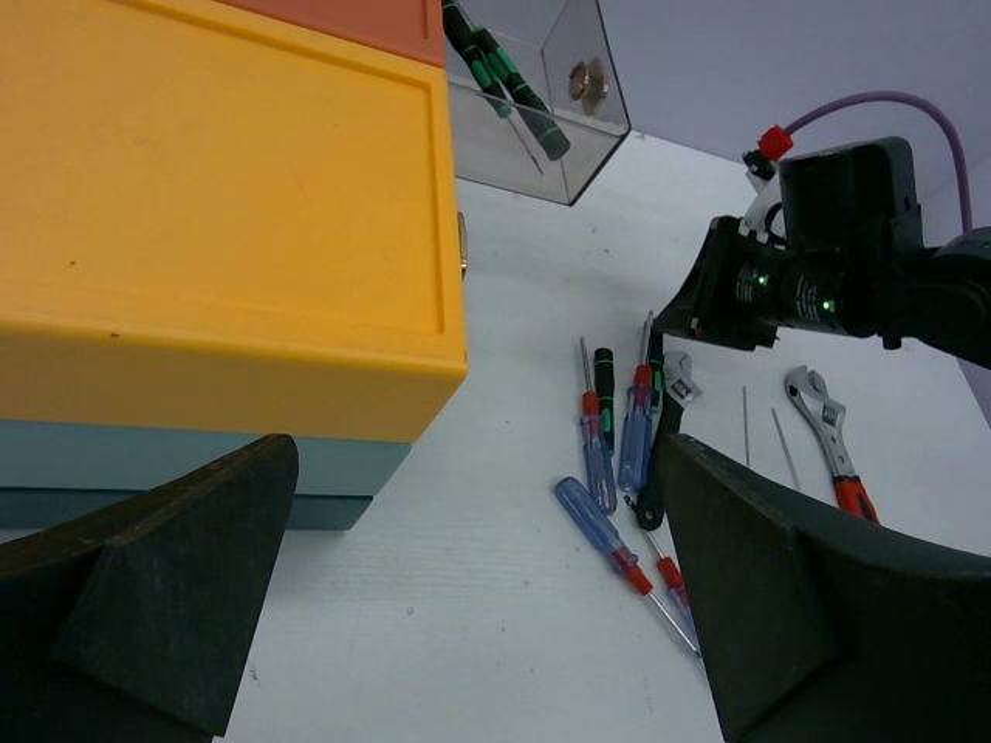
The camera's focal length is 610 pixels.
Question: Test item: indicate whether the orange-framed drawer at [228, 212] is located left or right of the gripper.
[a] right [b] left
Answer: [b]

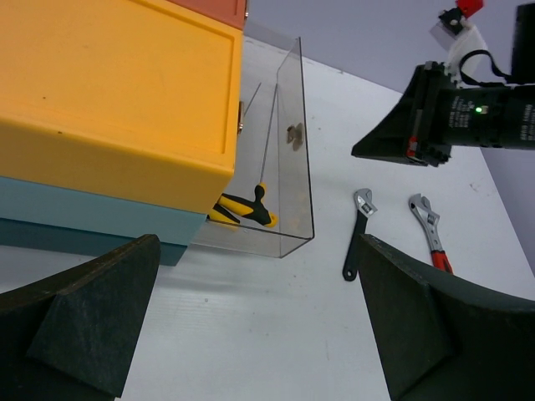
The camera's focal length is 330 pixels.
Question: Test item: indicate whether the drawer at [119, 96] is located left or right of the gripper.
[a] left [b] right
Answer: [a]

